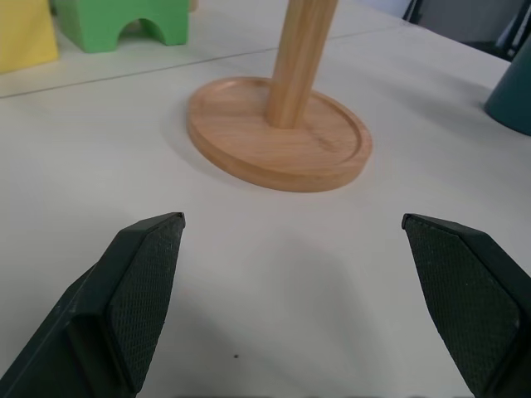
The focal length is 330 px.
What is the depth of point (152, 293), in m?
0.08
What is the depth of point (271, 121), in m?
0.22
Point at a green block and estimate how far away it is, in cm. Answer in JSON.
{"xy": [93, 24], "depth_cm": 26.0}
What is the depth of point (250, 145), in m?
0.20
